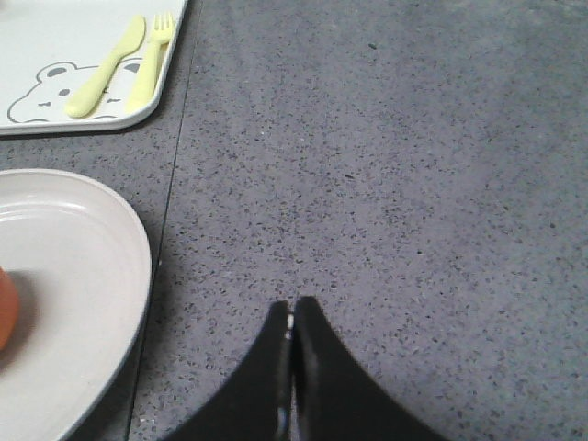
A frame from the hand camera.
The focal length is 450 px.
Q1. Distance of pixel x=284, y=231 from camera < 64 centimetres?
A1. Yes.

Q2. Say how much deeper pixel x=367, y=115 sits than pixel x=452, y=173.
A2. 4.7 centimetres.

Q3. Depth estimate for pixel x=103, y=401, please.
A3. 22.0 centimetres.

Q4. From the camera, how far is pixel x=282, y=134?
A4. 34.7 centimetres.

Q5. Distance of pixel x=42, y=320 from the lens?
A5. 25.0 centimetres.

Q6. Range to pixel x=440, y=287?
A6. 25.1 centimetres.

